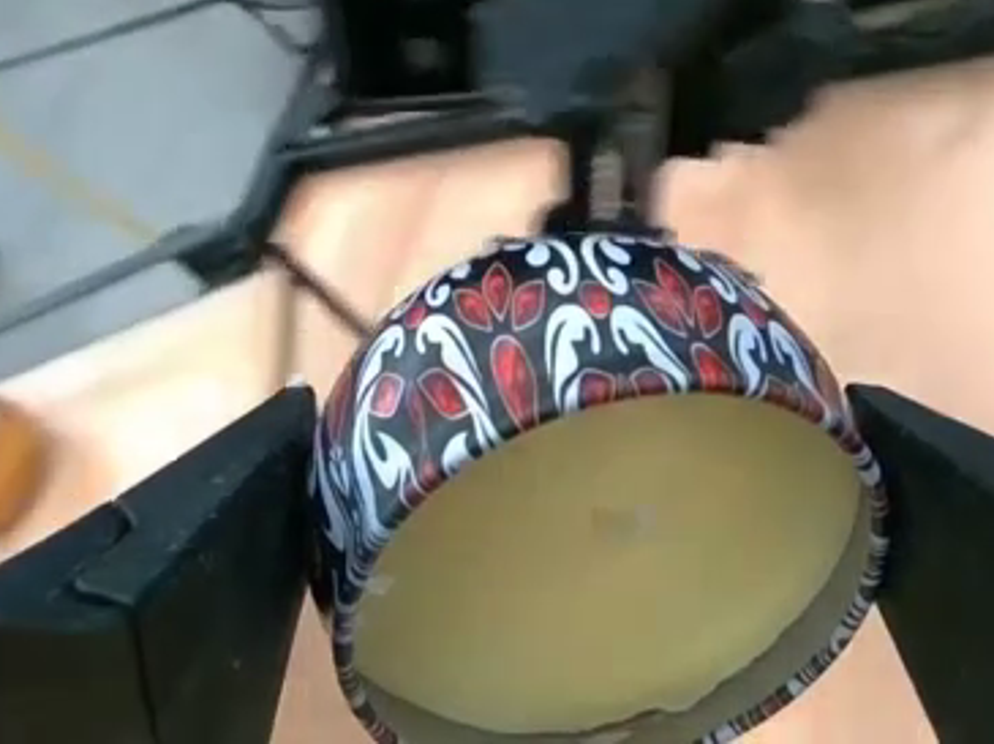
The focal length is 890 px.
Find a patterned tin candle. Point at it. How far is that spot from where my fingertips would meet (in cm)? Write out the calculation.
Where the fingertips would meet: pixel (570, 417), depth: about 11.0 cm
Patterned tin candle: pixel (600, 543), depth: about 8.8 cm
Ahead = object depth - fingertip depth = 8.8 - 11.0 = -2.2 cm
Right of the fingertips: about 0.1 cm
Down from the fingertips: about 0.9 cm
Distance = sqrt(ahead^2 + right^2 + down^2) = sqrt((-2.2)^2 + 0.1^2 + 0.9^2) = 2.4 cm
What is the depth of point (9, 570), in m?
0.064
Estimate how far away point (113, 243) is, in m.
2.432
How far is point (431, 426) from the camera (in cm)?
7.6
